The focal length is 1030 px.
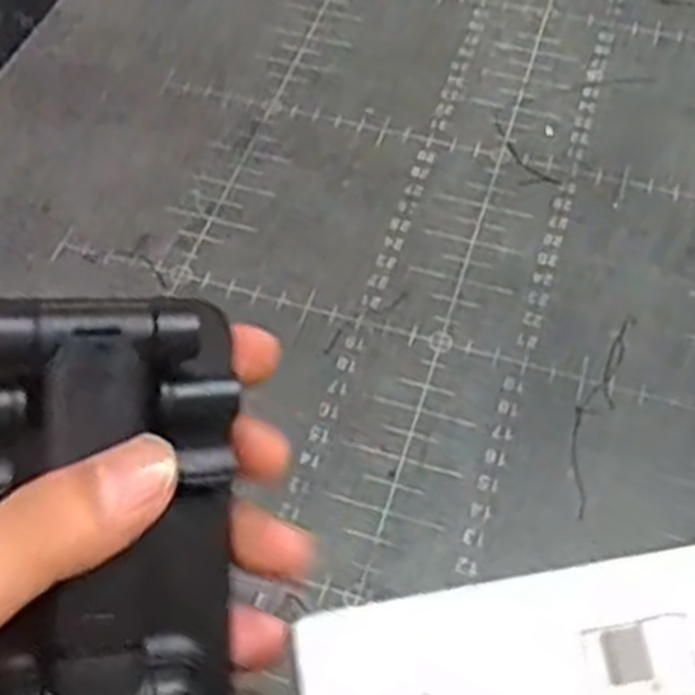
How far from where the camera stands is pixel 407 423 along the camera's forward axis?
35.0 cm

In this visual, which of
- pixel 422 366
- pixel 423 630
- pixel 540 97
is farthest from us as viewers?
pixel 540 97

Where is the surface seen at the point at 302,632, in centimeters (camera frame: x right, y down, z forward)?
(-0.9, 6.0, 21.9)

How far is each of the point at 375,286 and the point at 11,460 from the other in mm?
190

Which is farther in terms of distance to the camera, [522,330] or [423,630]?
[522,330]

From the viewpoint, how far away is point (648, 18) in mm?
477

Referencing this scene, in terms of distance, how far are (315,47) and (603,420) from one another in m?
0.219

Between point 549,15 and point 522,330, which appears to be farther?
point 549,15

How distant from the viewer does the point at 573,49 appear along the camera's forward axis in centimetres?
46.4

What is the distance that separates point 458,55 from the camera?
0.461 metres

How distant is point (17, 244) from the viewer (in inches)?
15.42

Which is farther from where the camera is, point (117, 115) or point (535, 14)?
point (535, 14)

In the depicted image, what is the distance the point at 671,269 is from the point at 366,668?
23.2 centimetres

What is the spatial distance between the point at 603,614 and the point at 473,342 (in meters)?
0.177

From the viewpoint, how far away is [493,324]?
37.3 cm

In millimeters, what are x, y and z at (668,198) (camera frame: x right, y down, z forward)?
(126, -59, 411)

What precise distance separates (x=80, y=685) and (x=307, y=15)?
34.4 centimetres

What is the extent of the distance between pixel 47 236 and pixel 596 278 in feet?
0.688

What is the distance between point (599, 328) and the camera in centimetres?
37.3

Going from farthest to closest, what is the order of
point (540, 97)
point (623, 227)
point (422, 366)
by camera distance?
1. point (540, 97)
2. point (623, 227)
3. point (422, 366)

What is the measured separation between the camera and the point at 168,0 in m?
0.483

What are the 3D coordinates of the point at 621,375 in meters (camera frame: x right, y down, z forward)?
(0.094, 0.009, 0.362)

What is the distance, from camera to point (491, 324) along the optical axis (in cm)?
37.3
